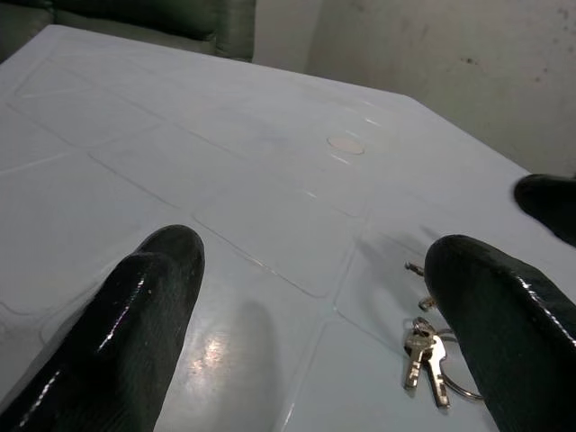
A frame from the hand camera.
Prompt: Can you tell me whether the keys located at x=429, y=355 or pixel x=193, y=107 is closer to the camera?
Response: the keys located at x=429, y=355

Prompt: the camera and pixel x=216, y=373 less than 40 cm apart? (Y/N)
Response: Y

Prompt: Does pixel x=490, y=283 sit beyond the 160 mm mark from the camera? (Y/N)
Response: N

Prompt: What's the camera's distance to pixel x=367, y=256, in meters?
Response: 0.256 m

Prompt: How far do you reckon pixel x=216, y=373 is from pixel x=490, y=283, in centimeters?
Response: 11.8 cm

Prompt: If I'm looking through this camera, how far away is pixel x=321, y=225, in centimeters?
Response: 27.3 cm

